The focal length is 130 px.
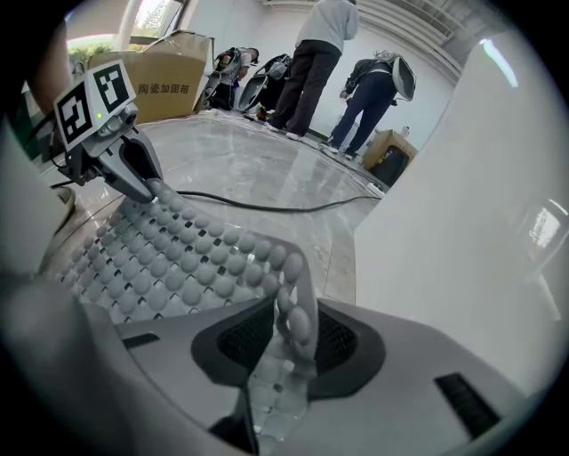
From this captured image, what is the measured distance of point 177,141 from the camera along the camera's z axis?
1.191 ft

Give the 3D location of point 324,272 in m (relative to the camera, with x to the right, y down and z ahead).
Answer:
(0.062, 0.066, 0.208)

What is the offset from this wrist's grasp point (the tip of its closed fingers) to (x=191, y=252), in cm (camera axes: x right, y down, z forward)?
(-10.6, -2.8, 3.5)

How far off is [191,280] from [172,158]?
367 mm

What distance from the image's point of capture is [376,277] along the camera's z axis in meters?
0.17

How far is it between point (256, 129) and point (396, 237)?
1.06 metres

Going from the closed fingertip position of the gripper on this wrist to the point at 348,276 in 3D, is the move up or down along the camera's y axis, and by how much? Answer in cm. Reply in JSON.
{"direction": "down", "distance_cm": 2.7}

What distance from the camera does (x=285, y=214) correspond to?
0.896 ft

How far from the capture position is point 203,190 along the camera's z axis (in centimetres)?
23.9

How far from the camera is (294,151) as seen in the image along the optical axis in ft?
2.20

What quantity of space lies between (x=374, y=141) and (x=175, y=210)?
2293 millimetres

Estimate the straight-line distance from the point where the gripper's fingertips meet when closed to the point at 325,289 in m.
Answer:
0.11

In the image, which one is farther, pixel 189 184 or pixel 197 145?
pixel 197 145

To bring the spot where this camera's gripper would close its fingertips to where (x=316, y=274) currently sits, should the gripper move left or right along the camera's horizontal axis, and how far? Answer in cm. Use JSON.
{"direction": "right", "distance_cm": 5.4}

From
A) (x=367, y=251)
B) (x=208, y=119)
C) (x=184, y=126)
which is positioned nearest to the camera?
(x=367, y=251)

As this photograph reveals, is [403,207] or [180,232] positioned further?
[403,207]

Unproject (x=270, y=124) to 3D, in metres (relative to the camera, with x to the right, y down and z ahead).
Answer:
(-0.125, -0.898, 0.954)

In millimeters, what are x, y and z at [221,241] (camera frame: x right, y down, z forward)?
(-78, 13, 155)

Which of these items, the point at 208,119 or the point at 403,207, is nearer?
the point at 403,207

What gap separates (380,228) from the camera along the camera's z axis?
0.22 m

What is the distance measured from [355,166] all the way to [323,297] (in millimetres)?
1411

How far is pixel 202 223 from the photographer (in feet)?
0.52

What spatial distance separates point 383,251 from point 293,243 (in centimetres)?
15.0

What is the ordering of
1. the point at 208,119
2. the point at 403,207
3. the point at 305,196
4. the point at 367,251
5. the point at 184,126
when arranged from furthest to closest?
the point at 208,119 → the point at 184,126 → the point at 305,196 → the point at 367,251 → the point at 403,207

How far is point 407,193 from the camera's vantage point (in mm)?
186

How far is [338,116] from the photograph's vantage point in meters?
1.79

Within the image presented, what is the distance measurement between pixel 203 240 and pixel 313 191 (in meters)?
0.33
